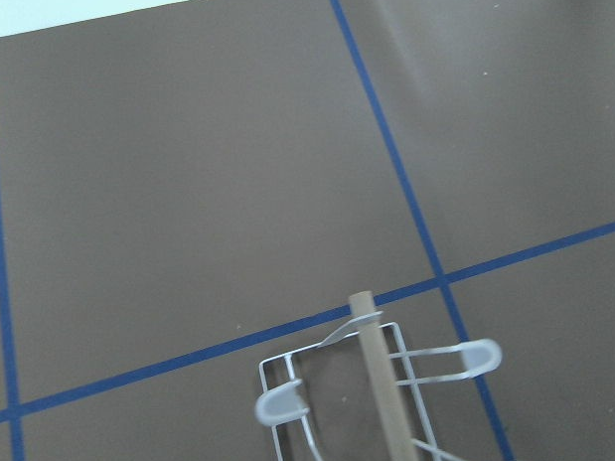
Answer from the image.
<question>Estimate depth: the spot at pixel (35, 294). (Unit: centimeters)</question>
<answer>43.1cm from the camera.</answer>
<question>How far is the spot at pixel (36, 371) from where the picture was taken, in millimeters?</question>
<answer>The depth is 410mm.</answer>
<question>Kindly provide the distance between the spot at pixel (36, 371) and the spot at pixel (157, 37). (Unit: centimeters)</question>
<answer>Looks like 37.4cm.</answer>
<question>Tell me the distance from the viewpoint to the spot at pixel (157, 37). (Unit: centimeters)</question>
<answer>The depth is 53.1cm.</answer>
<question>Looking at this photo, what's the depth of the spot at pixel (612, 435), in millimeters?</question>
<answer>421mm.</answer>
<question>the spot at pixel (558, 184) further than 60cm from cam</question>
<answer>No.</answer>
